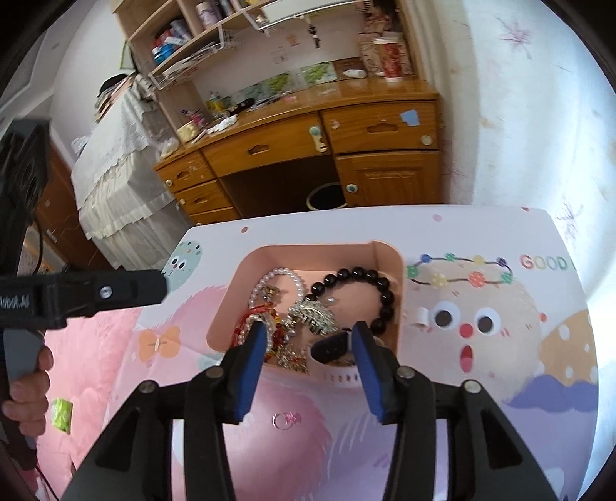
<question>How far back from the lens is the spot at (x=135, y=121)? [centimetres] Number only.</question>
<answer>78.1</answer>
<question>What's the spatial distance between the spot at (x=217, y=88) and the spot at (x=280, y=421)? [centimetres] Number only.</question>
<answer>147.6</answer>
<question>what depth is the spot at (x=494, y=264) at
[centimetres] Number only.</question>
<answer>20.3</answer>
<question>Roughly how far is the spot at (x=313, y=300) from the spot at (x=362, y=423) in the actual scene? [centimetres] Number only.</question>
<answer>12.8</answer>
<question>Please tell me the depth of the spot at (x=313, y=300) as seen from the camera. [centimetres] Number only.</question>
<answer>23.5</answer>
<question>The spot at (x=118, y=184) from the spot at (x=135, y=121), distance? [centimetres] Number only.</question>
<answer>35.9</answer>
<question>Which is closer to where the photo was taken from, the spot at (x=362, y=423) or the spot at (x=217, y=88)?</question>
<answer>spot at (x=362, y=423)</answer>
